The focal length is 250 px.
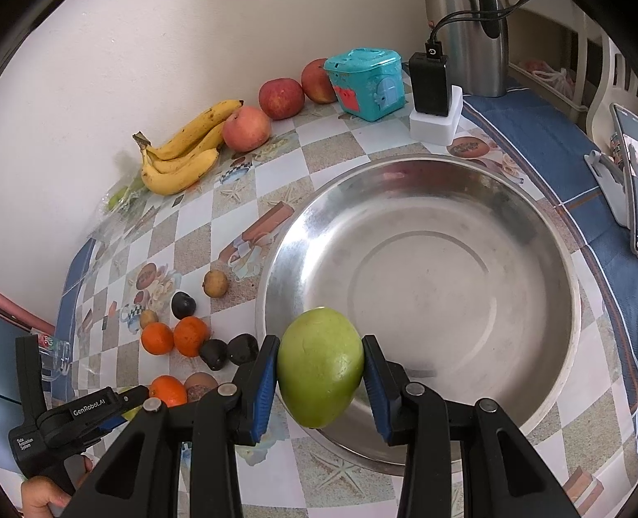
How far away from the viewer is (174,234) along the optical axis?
31.0 centimetres

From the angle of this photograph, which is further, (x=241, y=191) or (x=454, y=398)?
(x=241, y=191)

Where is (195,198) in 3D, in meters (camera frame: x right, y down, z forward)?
(-0.178, -0.090, 0.329)

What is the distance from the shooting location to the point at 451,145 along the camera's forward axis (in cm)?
23.2

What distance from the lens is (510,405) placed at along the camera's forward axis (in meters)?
0.103

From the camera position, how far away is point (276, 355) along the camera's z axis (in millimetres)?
103

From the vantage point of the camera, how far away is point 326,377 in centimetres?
8.8

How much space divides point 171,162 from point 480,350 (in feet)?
1.633

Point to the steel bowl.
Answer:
(537, 258)

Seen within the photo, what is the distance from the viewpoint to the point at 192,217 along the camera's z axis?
311 millimetres

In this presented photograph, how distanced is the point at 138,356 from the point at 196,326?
0.140 m

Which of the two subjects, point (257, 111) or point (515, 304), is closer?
point (515, 304)

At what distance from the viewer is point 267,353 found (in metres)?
0.096

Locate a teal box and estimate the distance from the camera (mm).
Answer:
(364,83), 236 mm

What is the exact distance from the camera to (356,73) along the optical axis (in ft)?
0.741

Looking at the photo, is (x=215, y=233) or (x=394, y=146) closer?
(x=394, y=146)

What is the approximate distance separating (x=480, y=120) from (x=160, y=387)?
1.492 ft

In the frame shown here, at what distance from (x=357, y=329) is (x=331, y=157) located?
19.2cm

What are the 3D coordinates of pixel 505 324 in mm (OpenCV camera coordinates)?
(133, 44, 139)
